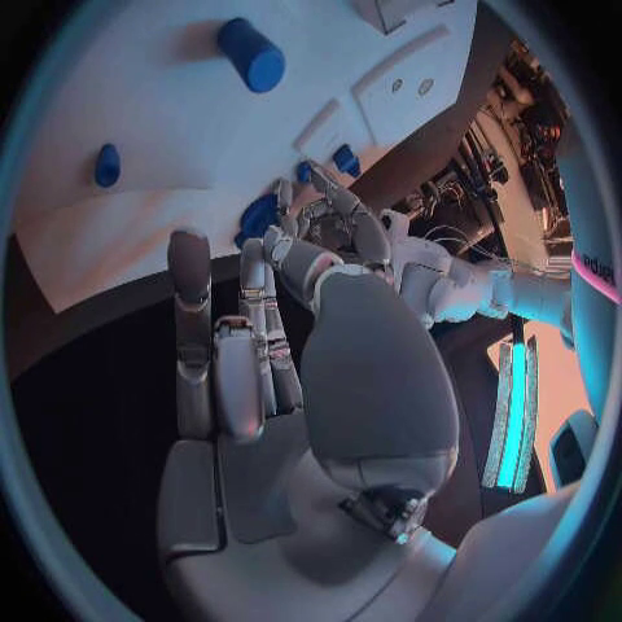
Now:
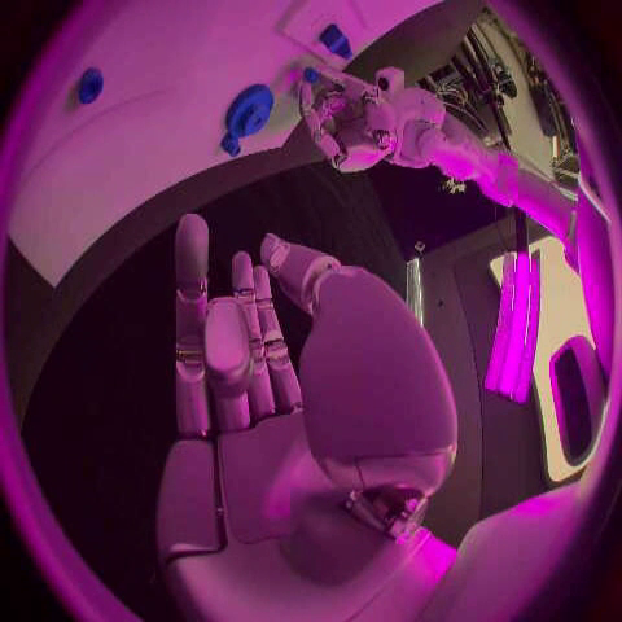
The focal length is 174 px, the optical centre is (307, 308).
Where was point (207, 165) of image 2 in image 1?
[220, 254]
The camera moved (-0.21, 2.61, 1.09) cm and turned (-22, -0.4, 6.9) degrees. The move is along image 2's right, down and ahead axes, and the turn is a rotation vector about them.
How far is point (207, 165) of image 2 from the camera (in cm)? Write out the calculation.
Same point in image 1: (220, 254)
Lens distortion: too large to triangulate
Estimated depth ~ 17.7 cm
